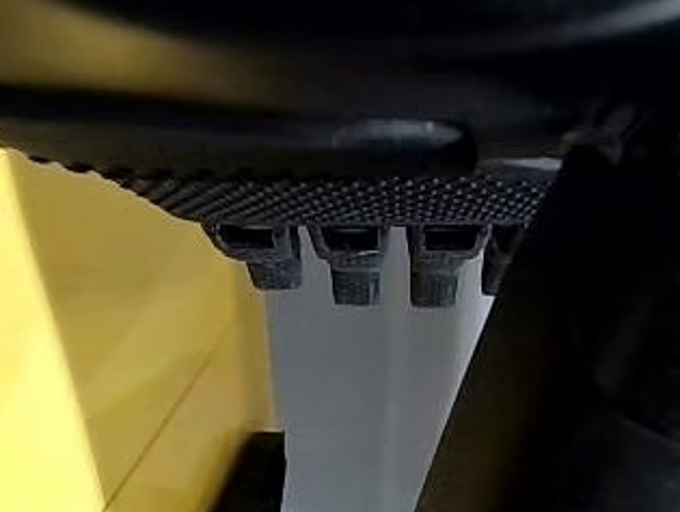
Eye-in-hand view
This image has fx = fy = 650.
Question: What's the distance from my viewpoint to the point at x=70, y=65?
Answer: 6.9 cm

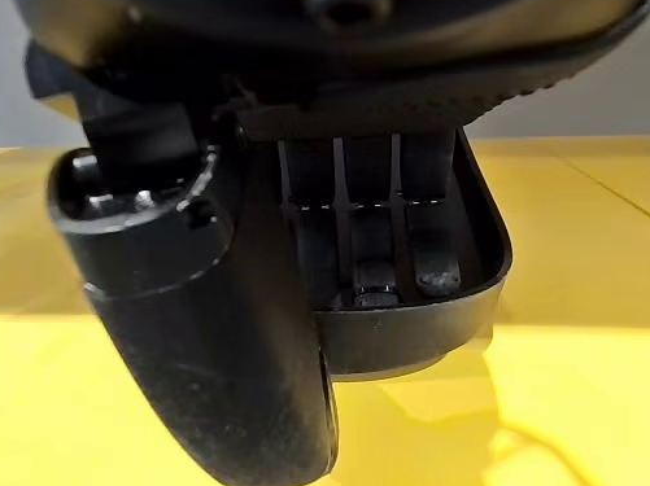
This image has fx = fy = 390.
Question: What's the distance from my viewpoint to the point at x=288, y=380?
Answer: 7.9 cm

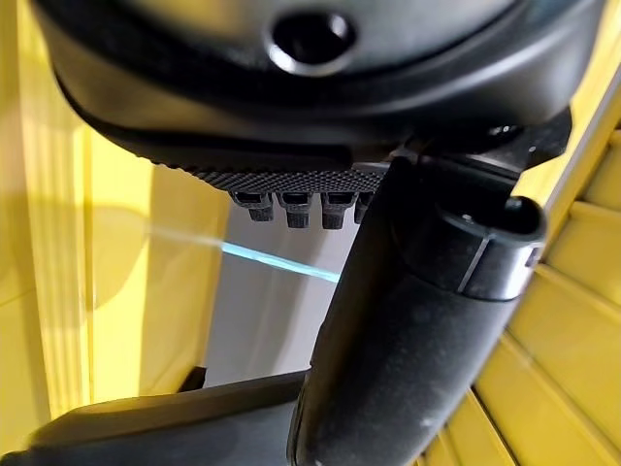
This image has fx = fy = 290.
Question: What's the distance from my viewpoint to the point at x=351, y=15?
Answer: 4.2 cm

